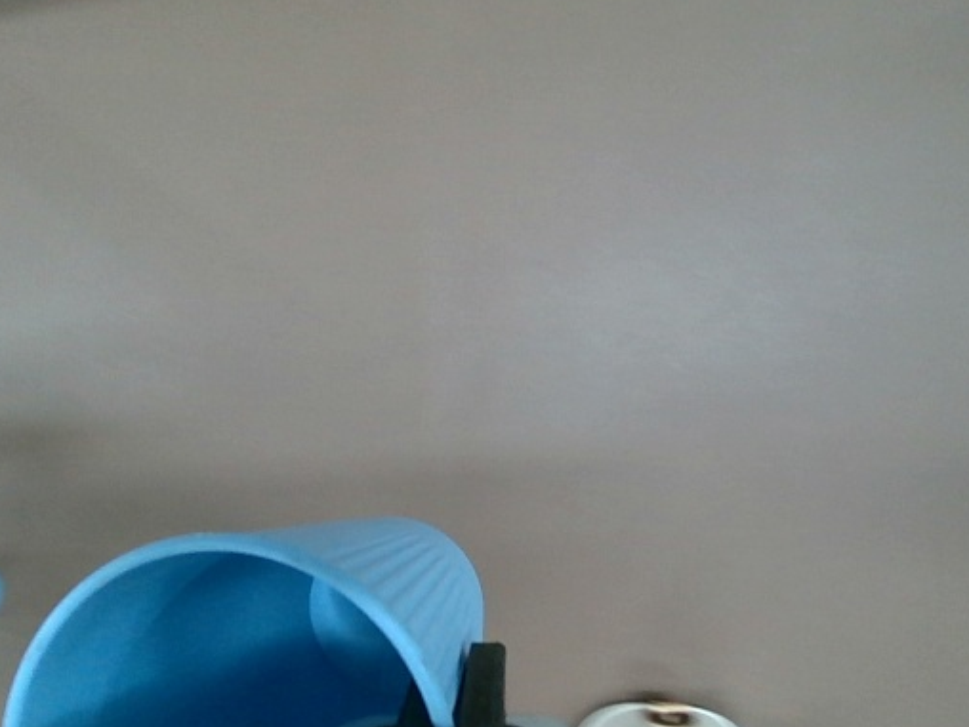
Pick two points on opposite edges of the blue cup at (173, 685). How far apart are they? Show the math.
Real size ≈ 8.4 cm
Edge pixels: (13, 682), (456, 692)
Apparent size = √((456 - 13)² + (692 - 682)²) = 443 px
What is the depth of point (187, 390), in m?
0.605
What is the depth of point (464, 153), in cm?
58.5
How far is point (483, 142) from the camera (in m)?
0.584
